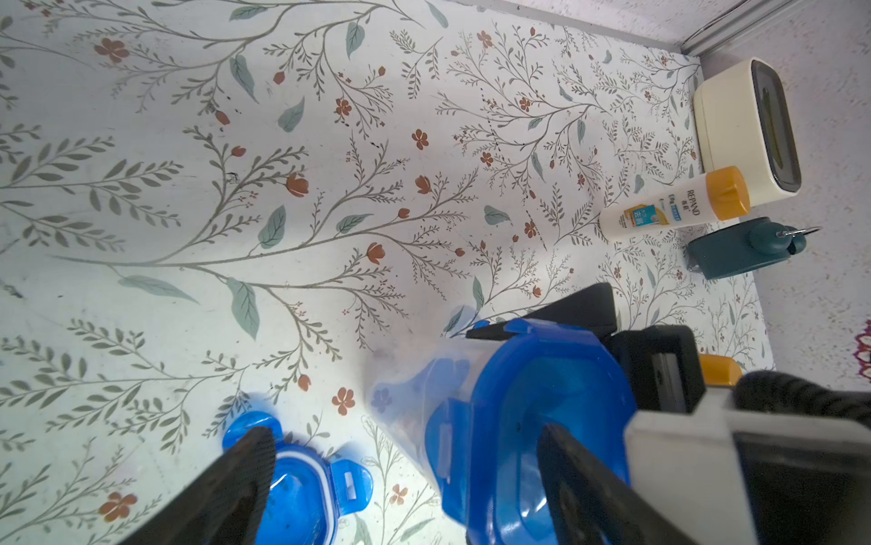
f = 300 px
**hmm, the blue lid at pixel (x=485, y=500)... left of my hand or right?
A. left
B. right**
B

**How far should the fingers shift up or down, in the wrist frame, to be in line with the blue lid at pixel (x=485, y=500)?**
down by 1.4 centimetres

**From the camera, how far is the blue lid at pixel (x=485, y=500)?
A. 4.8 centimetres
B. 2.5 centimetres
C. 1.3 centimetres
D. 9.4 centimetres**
D

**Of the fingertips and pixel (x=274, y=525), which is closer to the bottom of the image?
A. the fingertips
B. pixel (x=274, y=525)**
B

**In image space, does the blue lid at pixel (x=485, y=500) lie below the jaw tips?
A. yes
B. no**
A

